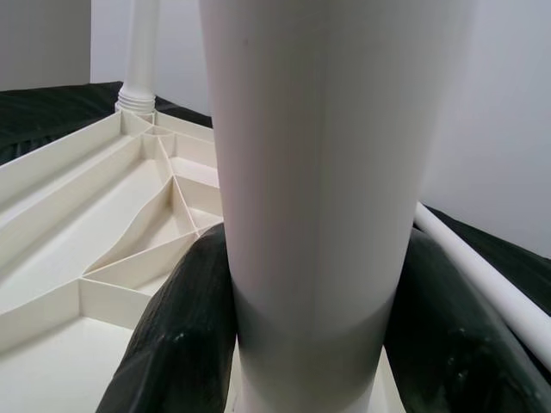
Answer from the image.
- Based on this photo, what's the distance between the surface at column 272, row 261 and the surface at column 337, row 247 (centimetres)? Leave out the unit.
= 1.1
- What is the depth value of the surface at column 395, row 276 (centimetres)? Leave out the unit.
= 6.3
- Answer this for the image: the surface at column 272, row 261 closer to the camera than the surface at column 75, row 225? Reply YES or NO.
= YES
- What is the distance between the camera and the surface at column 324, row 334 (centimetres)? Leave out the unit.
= 6.2
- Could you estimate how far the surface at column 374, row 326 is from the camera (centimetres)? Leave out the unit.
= 6.5
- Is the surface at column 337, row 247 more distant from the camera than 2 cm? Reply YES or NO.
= YES
